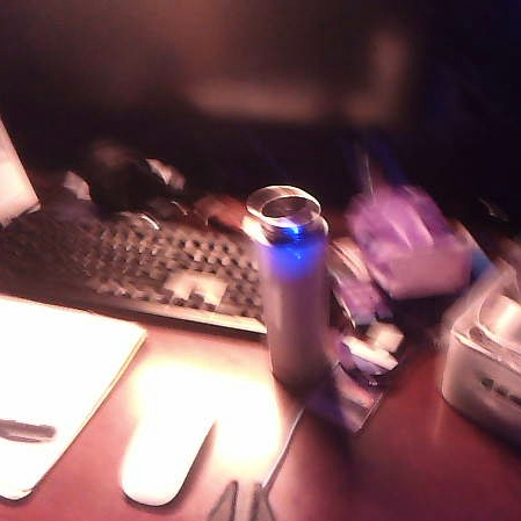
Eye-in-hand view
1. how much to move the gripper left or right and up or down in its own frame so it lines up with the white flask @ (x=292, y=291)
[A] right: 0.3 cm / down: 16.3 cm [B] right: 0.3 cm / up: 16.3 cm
[A] right: 0.3 cm / down: 16.3 cm
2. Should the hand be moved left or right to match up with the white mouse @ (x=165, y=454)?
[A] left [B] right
[A] left
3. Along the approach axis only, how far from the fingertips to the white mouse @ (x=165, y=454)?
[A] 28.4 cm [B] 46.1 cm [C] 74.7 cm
[A] 28.4 cm
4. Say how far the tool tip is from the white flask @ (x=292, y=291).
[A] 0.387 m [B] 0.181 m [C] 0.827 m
[A] 0.387 m
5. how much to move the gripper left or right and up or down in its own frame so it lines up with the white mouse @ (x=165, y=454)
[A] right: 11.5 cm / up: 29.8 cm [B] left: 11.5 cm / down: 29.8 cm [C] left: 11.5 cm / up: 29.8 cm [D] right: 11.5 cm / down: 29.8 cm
[B] left: 11.5 cm / down: 29.8 cm
